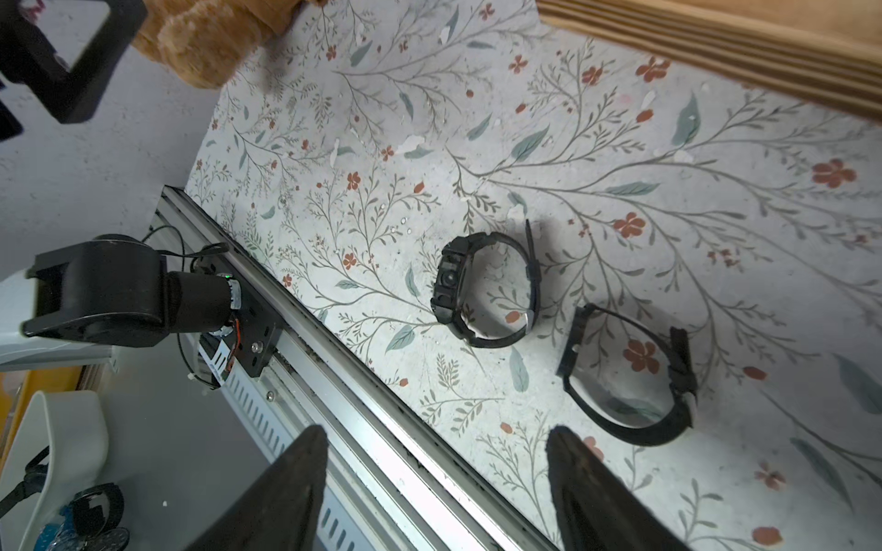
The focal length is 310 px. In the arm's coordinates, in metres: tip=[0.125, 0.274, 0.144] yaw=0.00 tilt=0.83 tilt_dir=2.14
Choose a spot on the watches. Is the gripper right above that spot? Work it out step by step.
Watches: pixel (448, 286)
Spot straight below the gripper: (537, 390)
Gap right in the image ≈ -0.038 m
Gap up in the image ≈ 0.059 m
Image right, in the arm's axes = (cos(yaw), sin(yaw)) = (cos(0.00), sin(0.00)) = (1.000, 0.000)
Image up, in the arm's axes = (-sin(yaw), cos(yaw)) = (0.000, 1.000)
Move = gap right × image right + gap up × image up = -0.038 × (1.000, 0.000) + 0.059 × (0.000, 1.000) = (-0.038, 0.059) m
Target = tip + move = (0.125, 0.274) + (-0.038, 0.059) = (0.087, 0.333) m
Distance to move = √((-0.038)² + 0.059²) = 0.070 m
Lined up (within 0.02 m)? 0.070 ≥ 0.02, so no
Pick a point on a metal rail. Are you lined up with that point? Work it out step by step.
Metal rail: pixel (363, 381)
Spot straight below the gripper: (537, 390)
Gap right in the image ≈ -0.149 m
Gap up in the image ≈ -0.005 m, after correcting for the viewing angle (in raw pixels, the point is above the landing spot)
Image right, in the arm's axes = (cos(yaw), sin(yaw)) = (cos(0.00), sin(0.00)) = (1.000, 0.000)
Image up, in the arm's axes = (-sin(yaw), cos(yaw)) = (0.000, 1.000)
Move = gap right × image right + gap up × image up = -0.149 × (1.000, 0.000) + (-0.005) × (0.000, 1.000) = (-0.149, -0.005) m
Target = tip + move = (0.125, 0.274) + (-0.149, -0.005) = (-0.024, 0.269) m
Distance to move = √((-0.149)² + (-0.005)²) = 0.149 m
Lined up (within 0.02 m)? 0.149 ≥ 0.02, so no
